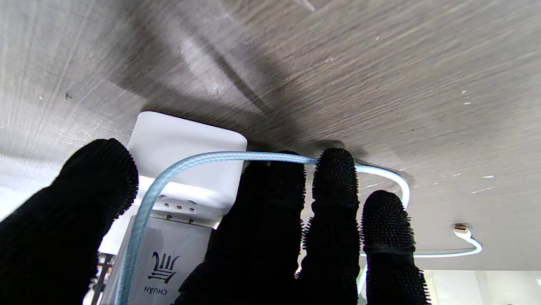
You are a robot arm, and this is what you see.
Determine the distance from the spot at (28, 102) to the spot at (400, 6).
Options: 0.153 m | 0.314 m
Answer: 0.153 m
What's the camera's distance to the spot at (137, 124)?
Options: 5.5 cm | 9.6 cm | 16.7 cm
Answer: 9.6 cm
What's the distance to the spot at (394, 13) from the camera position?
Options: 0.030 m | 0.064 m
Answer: 0.064 m
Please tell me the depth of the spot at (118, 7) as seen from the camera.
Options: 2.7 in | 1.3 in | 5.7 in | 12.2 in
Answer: 2.7 in
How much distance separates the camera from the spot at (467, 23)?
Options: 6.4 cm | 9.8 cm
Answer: 6.4 cm
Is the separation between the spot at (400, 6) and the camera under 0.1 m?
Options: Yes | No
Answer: Yes
